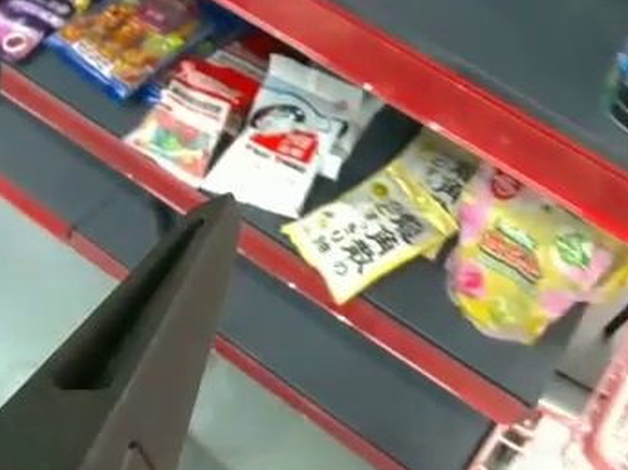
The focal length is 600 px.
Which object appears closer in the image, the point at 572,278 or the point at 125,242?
the point at 572,278

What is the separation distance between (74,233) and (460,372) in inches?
33.71

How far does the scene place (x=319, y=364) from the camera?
3.581 feet

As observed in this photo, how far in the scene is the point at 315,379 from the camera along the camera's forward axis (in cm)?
108.0

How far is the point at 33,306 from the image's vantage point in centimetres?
127.8

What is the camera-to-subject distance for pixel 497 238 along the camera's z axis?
62.9cm

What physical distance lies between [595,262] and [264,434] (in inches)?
31.09

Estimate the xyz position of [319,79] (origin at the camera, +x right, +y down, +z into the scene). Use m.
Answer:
(0.011, -0.215, 0.839)

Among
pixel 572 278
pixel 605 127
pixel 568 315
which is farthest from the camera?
pixel 568 315

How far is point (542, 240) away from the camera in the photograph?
590mm

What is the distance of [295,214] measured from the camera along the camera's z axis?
0.790 meters

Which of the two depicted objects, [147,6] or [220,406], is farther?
[220,406]

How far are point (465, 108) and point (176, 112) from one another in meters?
0.558

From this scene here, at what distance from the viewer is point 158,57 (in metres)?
0.898

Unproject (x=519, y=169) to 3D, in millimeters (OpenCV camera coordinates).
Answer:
(133, -43, 372)

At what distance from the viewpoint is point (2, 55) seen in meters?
0.930

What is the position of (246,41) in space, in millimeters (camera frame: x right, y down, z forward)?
(-100, -300, 955)

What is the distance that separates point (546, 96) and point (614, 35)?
9.1 centimetres

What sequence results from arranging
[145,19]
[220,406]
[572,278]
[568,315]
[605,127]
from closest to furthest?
1. [605,127]
2. [572,278]
3. [568,315]
4. [145,19]
5. [220,406]

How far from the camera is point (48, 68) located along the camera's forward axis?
0.922 meters

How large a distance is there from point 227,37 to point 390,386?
2.107 feet

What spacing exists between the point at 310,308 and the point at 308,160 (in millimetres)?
414
